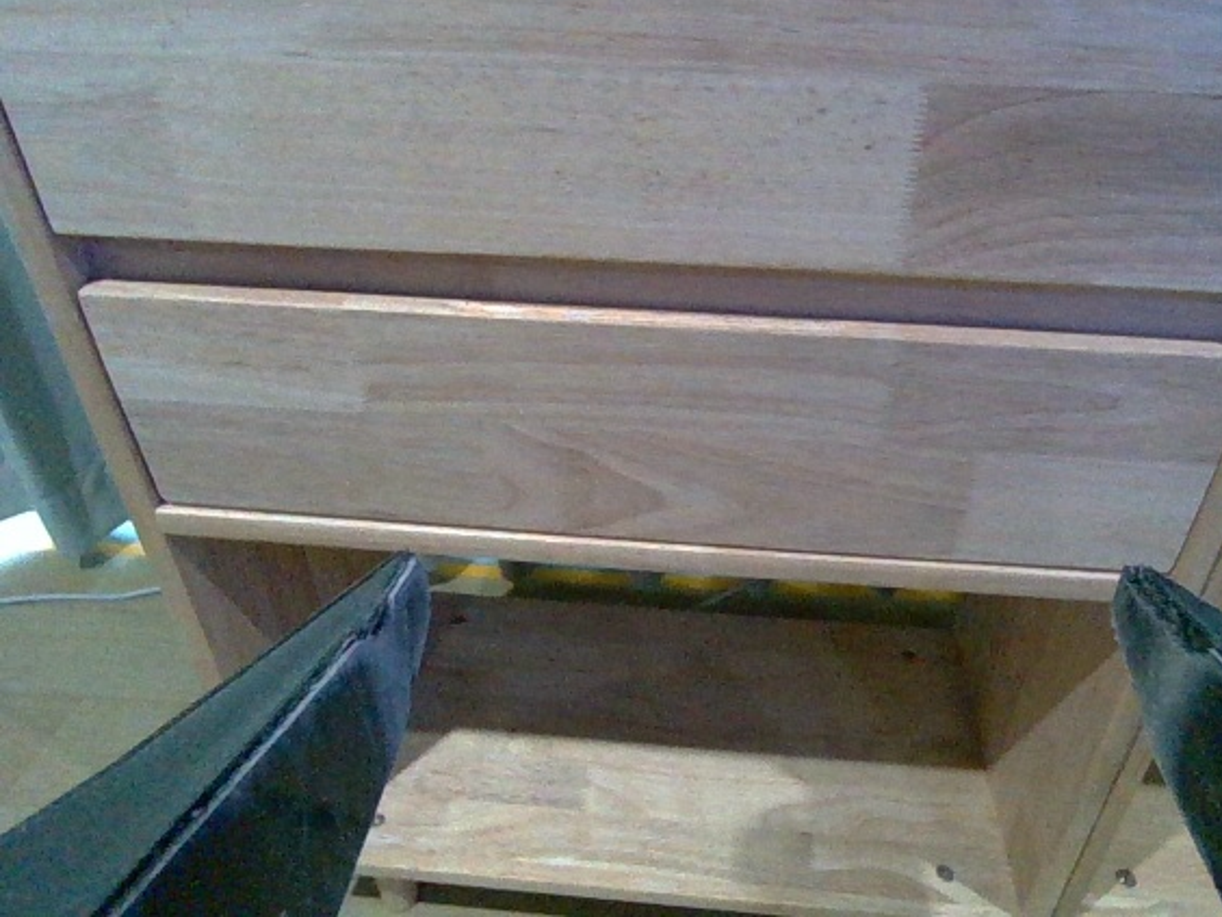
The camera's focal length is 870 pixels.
Input: Quick question, how long is the drawer fronts?
Output: ~0.54 meters.
Input: what is distance of the drawer fronts to the camera
Output: ~0.42 meters.
